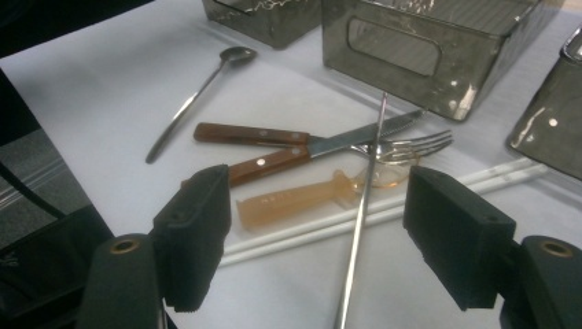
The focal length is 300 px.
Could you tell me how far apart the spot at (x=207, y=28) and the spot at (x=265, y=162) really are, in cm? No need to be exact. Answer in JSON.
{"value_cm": 26}
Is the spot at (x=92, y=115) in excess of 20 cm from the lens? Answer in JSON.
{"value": true}
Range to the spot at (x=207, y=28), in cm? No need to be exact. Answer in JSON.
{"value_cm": 39}
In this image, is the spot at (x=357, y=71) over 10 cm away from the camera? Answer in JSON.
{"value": true}
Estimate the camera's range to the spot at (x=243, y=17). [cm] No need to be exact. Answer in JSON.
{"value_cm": 35}
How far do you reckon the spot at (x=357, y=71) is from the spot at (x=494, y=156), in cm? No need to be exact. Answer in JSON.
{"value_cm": 14}
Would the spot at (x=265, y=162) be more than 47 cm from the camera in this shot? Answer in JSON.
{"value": false}
